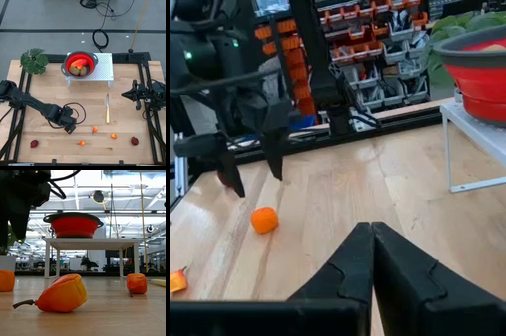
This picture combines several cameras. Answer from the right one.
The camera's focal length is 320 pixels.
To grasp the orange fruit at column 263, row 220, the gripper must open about 1.6in.
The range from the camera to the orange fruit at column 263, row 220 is 19.1in.
